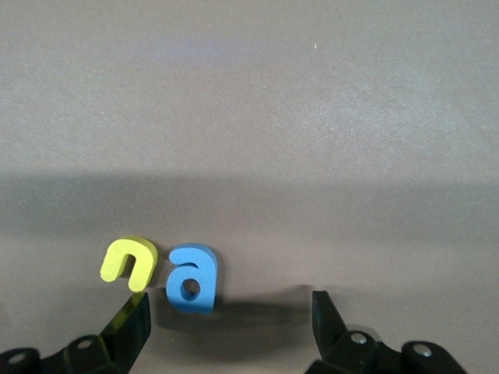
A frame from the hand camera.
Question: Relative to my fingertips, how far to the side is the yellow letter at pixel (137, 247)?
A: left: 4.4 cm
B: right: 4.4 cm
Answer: A

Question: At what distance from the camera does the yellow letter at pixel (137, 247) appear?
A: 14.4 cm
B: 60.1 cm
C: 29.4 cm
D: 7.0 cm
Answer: A

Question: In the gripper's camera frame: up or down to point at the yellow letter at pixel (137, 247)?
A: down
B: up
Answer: B

